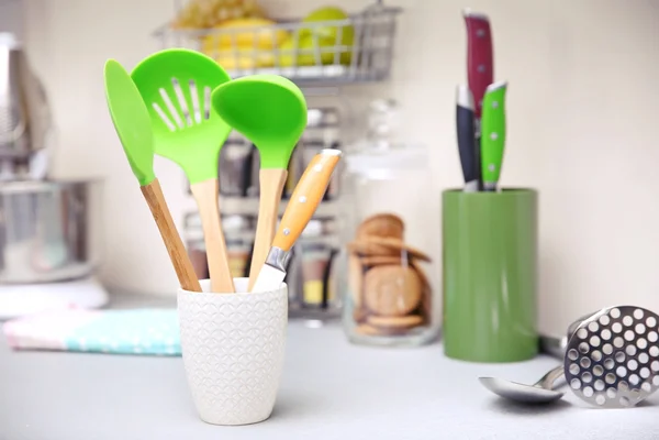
Could you tell me how long the green cylindrical knife holder located at (x=489, y=275) is in the real world, in m?
=> About 0.19 meters.
Would the green spatula located at (x=190, y=136) make it through a 0.2 meters-wide passage? Return a boolean.
=> True
How wide does the hand have to open to take the green cylindrical knife holder located at (x=489, y=275), in m?
=> About 0.10 meters.
How far is the green cylindrical knife holder located at (x=489, y=275) located from the green spatula located at (x=190, y=136), in m?
=> About 0.37 meters.
The green cylindrical knife holder located at (x=489, y=275) is how far from the camera, in m?
=> About 1.44 meters.
The blue folded cloth — depth, in m?
=> About 1.54 meters.
Distance of the green spatula located at (x=190, y=136) from the lens, in m?
=> About 1.34 meters.
